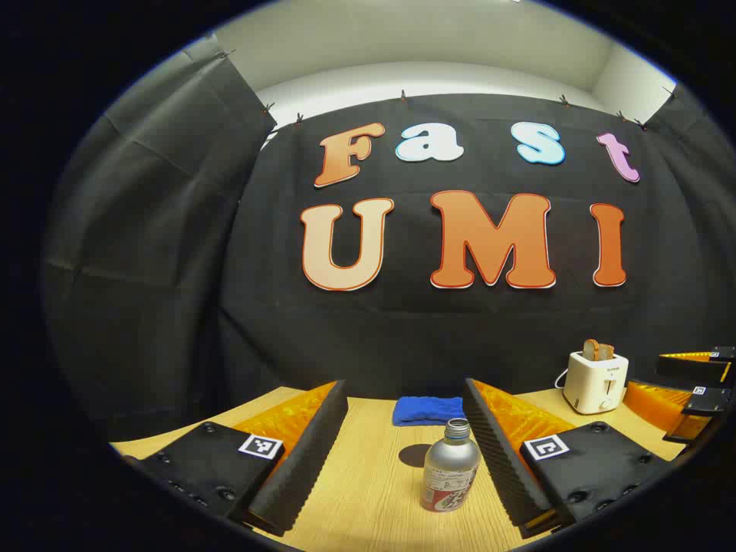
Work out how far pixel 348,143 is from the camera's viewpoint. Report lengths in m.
That's 0.71 m.

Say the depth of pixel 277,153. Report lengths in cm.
80 cm from the camera.

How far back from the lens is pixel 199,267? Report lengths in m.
0.64 m from the camera.

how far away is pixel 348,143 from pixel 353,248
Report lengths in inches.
I get 17 in.

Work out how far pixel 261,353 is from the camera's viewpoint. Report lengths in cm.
Pixel 261,353 sits about 66 cm away.

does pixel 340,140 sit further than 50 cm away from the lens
yes

